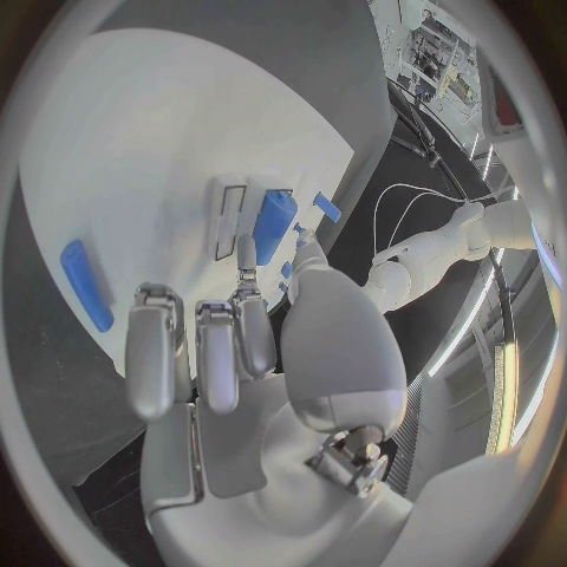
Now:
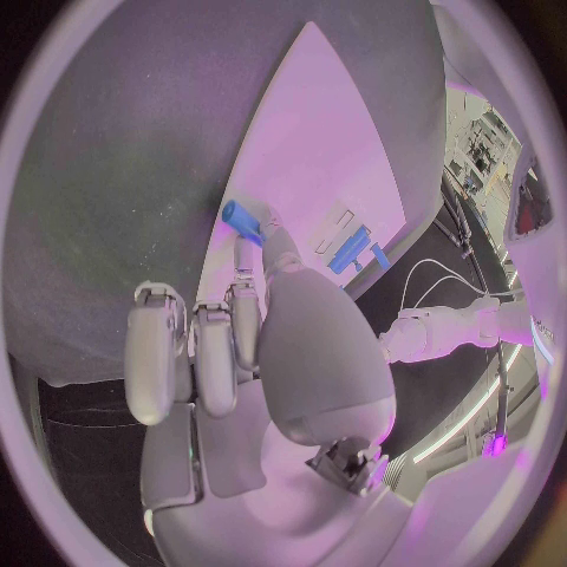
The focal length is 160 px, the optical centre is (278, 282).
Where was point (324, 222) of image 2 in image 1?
[206, 221]
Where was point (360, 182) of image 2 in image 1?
[237, 135]
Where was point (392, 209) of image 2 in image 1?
[324, 146]
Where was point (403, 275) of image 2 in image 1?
[368, 214]
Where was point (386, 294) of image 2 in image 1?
[358, 236]
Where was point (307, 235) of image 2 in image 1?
[194, 248]
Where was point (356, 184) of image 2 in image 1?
[229, 144]
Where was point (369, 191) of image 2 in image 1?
[264, 140]
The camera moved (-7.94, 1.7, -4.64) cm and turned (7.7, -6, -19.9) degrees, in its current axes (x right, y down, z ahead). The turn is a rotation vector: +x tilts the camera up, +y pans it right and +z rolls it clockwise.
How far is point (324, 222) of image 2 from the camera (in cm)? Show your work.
In image 1: (206, 221)
Lens distortion: too large to triangulate
Estimated depth ≈ 16.7 cm
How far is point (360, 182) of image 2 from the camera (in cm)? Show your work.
In image 1: (237, 135)
Lens distortion: too large to triangulate
Estimated depth ≈ 14.4 cm
